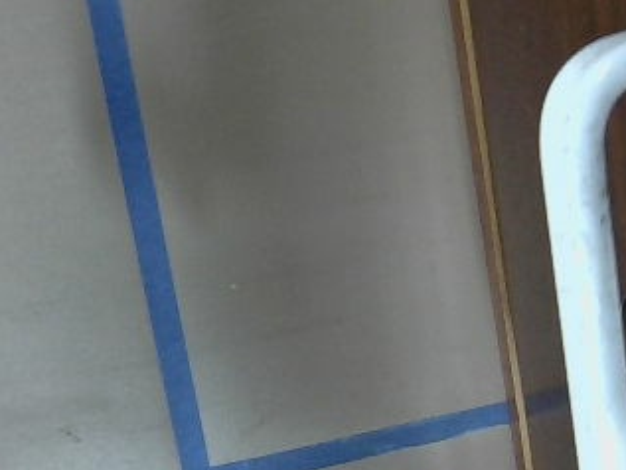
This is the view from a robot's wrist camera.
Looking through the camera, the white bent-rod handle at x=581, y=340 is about 17.1 centimetres away.
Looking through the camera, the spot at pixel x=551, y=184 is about 16.5 centimetres away.
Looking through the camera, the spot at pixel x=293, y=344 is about 32.5 centimetres away.
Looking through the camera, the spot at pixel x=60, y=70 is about 29.2 centimetres away.
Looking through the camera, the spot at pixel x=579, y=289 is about 16.8 centimetres away.
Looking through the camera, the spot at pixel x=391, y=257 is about 32.5 centimetres away.
